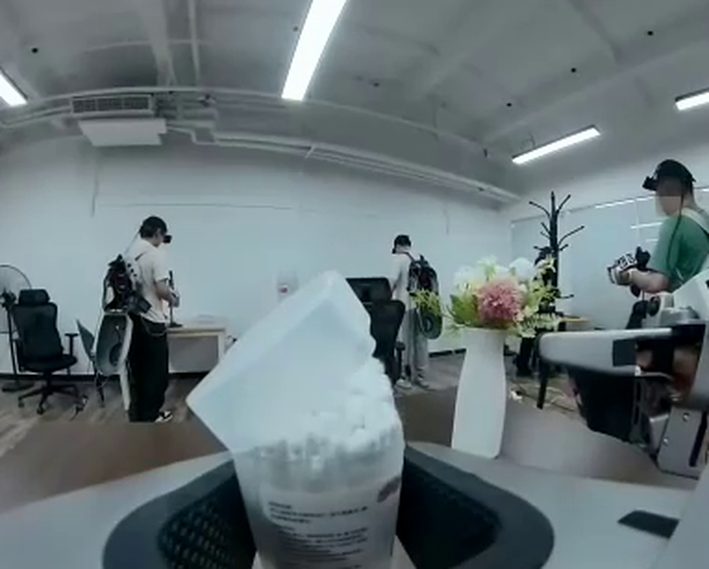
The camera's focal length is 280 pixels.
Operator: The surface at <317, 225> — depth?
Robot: 352.0cm
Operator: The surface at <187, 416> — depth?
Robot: 189.4cm
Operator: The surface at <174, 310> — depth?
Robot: 274.3cm
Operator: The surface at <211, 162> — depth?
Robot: 300.3cm
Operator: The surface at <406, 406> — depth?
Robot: 67.0cm
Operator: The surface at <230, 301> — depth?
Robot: 300.9cm
